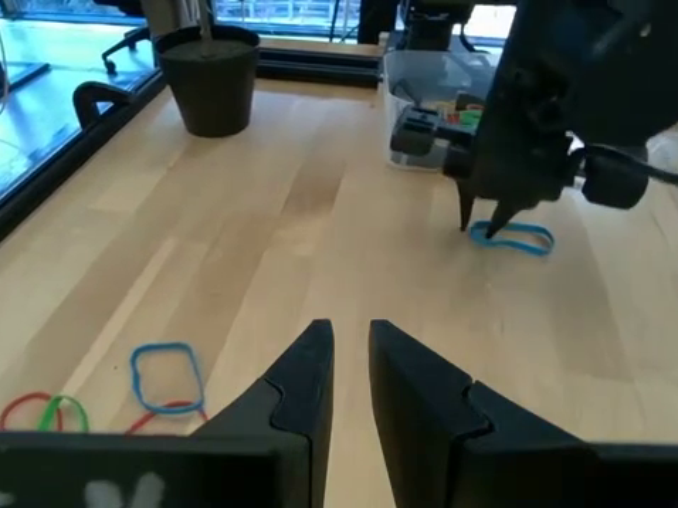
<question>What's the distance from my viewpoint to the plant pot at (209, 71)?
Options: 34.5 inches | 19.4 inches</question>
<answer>19.4 inches</answer>
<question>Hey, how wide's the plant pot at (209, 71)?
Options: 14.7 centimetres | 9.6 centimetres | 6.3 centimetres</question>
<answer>9.6 centimetres</answer>
